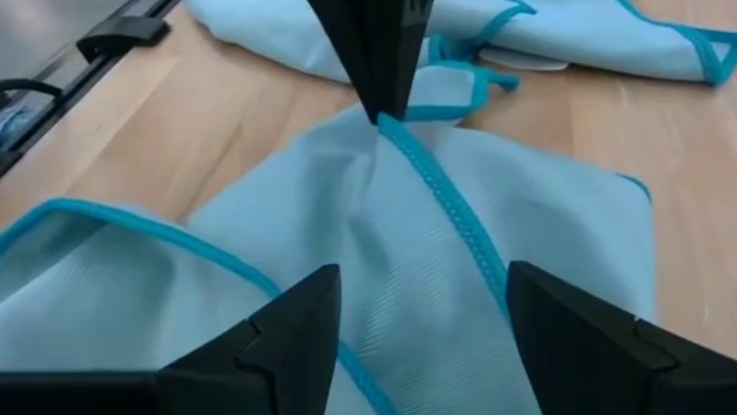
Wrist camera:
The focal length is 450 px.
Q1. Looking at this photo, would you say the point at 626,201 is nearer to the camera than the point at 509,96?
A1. Yep.

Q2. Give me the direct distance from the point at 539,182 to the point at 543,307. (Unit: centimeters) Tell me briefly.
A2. I get 6.8 cm.

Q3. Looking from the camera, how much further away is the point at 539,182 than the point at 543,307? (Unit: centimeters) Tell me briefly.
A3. Depth difference is 5.8 cm.

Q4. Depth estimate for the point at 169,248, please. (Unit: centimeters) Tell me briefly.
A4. Maybe 17.0 cm.

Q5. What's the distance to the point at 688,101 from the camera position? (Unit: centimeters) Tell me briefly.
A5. It's roughly 20.8 cm from the lens.

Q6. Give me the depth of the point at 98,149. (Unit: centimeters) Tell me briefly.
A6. The point at 98,149 sits about 23.5 cm away.

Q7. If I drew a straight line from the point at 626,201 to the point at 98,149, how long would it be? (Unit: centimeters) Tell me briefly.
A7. Estimated: 24.6 cm.

